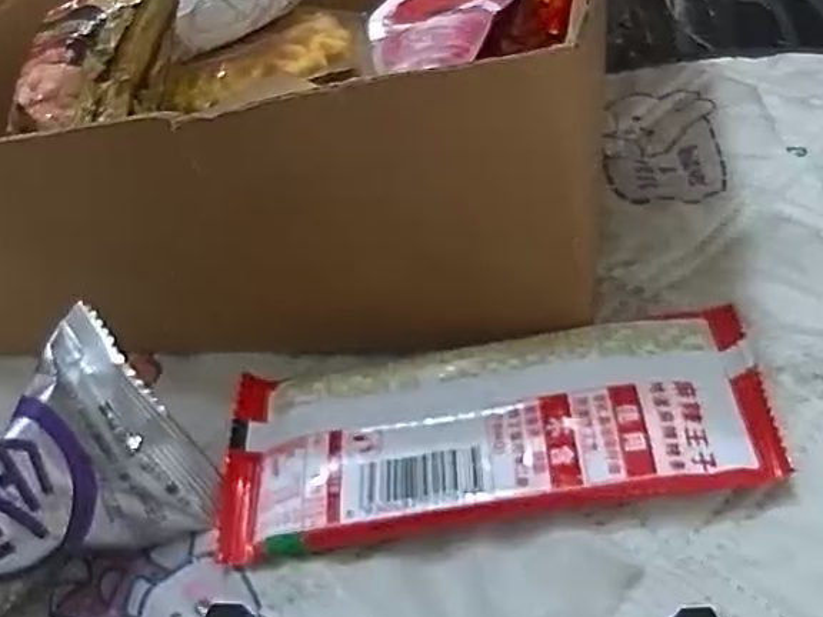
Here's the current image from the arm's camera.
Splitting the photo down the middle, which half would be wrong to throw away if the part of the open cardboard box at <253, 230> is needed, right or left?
left

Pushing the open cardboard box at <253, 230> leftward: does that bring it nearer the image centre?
no

